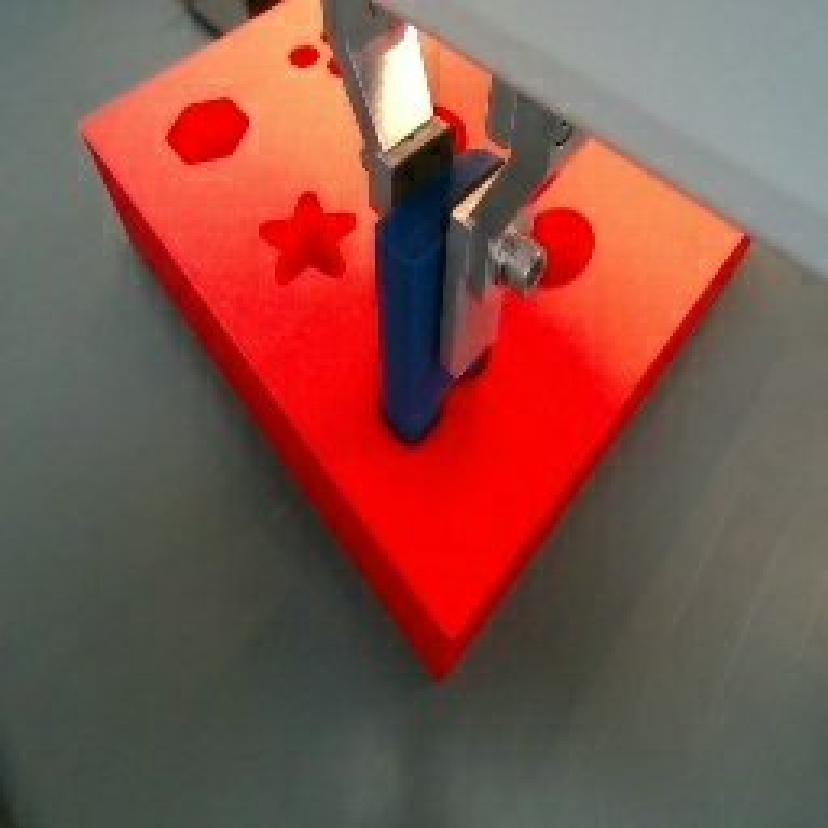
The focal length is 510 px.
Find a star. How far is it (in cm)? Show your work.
Position in the image: (308, 240)
Endpoints: (267, 241), (351, 230)
Size in the image = sqrt((351 - 267)^2 + (241 - 230)^2) = 85 px
Actual size ≈ 3.3 cm
Distance from the camera = focal length * actual size / size in the image = 510 * 3.3 / 85 = 19.8 cm
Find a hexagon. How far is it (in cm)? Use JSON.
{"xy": [208, 130], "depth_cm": 23.6}
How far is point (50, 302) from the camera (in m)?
0.246
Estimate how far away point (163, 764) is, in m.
0.169
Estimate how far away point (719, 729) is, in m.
0.178
